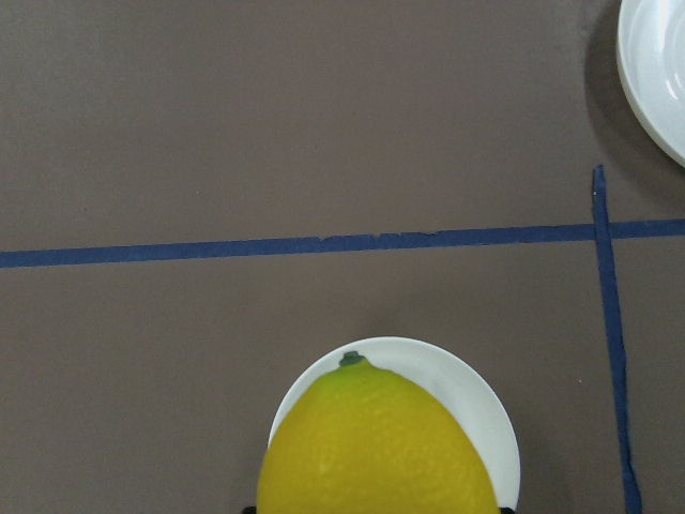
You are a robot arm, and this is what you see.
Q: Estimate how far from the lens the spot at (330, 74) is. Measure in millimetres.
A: The spot at (330, 74) lies at roughly 315 millimetres from the camera.
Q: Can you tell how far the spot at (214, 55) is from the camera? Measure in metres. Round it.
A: The z-distance from the camera to the spot at (214, 55) is 0.32 metres.
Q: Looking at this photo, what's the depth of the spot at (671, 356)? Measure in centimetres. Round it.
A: Along the camera's viewing axis, the spot at (671, 356) is 28 centimetres out.
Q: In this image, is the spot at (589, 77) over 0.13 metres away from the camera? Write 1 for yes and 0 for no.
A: 1
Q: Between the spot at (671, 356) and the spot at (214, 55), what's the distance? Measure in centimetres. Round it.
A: Going straight from the spot at (671, 356) to the spot at (214, 55) covers 33 centimetres.
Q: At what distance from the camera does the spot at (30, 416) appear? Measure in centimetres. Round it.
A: The spot at (30, 416) lies at roughly 30 centimetres from the camera.
